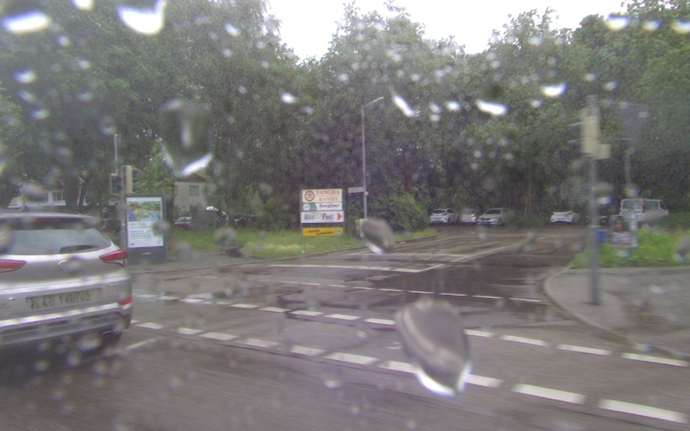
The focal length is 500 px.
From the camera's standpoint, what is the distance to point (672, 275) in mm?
10481

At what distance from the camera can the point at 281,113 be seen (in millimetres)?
38604

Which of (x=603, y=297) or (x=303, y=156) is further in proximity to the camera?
(x=303, y=156)

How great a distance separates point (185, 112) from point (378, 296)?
27029mm

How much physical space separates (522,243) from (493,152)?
20.5 metres

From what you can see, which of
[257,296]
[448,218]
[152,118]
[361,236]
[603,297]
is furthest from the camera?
[448,218]

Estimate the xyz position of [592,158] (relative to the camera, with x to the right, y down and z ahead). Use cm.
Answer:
(410, -91, 811)

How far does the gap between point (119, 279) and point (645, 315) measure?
23.7 ft

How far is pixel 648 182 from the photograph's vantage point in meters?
45.6

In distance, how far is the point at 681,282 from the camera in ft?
31.3

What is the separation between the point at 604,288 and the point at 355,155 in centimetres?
2413

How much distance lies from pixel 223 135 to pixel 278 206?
9.33 metres

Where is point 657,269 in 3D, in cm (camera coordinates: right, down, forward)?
(788, 130, 1226)

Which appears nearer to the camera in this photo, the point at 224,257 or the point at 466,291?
the point at 466,291

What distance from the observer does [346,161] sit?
3350cm

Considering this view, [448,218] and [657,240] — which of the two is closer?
[657,240]

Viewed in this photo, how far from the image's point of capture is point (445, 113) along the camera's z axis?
40821 mm

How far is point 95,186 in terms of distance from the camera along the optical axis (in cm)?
2832

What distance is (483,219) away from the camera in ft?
137

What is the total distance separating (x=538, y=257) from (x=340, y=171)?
18777 mm

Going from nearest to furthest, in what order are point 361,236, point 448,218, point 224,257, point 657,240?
point 657,240 < point 224,257 < point 361,236 < point 448,218

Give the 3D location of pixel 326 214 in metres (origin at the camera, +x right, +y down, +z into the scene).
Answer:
(-0.90, -0.05, 25.78)

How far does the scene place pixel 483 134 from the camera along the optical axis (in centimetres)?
3683
